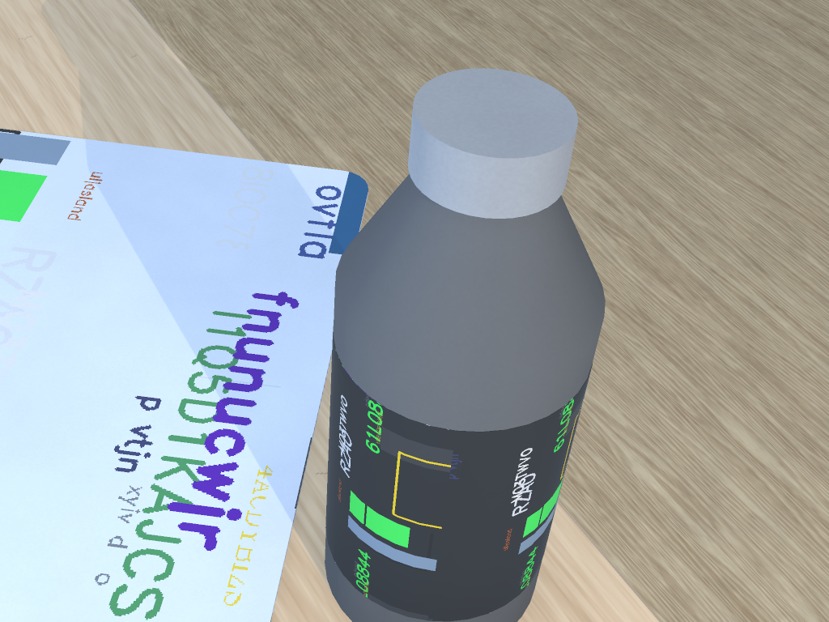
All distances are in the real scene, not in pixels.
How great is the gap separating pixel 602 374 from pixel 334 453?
140.2 cm

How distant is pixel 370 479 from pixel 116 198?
0.653 feet

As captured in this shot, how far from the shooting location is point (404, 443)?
0.227 m

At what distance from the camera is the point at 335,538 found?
0.883ft

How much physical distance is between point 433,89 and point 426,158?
0.051 feet

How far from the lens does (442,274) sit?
0.681ft

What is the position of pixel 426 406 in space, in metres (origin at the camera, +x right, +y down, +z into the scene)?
(0.002, 0.019, 0.218)

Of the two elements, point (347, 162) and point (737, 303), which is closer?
point (737, 303)

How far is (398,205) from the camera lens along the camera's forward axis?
8.48 inches

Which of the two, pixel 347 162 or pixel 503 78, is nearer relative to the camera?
pixel 503 78

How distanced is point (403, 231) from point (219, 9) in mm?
2250

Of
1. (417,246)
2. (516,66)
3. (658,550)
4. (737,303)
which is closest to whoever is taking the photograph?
(417,246)

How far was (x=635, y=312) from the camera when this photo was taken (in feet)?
5.675

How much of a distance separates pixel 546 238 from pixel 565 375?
0.093 ft

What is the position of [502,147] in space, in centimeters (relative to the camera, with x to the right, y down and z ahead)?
(1.5, -2.8, 19.5)

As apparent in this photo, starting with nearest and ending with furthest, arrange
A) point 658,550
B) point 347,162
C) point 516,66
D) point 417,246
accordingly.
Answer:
point 417,246, point 658,550, point 347,162, point 516,66

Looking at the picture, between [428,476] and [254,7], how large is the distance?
225.4 centimetres

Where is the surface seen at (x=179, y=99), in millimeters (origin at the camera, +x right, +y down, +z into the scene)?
(-94, -85, 451)

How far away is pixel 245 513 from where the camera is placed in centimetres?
30.1

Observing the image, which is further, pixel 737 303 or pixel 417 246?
pixel 737 303

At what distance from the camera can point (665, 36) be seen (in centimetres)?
240.1

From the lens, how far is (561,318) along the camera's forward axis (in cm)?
21.5

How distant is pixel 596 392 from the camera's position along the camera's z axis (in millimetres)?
1595
